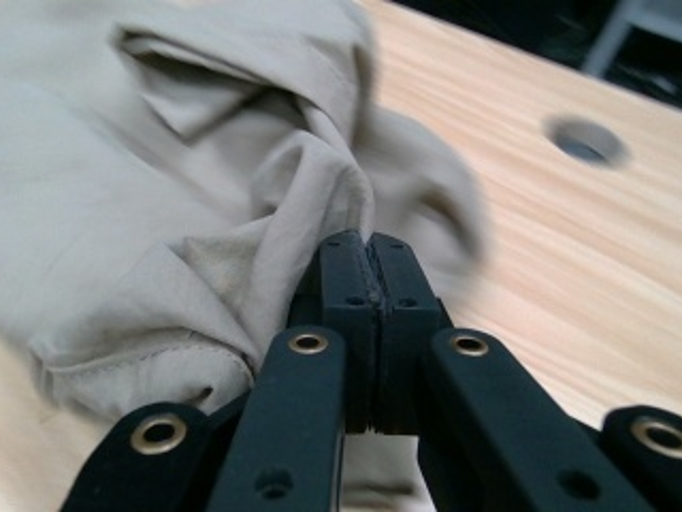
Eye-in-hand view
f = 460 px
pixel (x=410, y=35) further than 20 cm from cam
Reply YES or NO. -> YES.
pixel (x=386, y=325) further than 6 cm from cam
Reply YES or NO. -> YES.
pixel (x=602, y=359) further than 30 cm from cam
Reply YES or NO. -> NO.
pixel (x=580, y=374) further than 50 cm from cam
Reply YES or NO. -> NO.
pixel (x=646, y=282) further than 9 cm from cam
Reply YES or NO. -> YES.
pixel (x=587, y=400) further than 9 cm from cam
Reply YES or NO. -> YES.
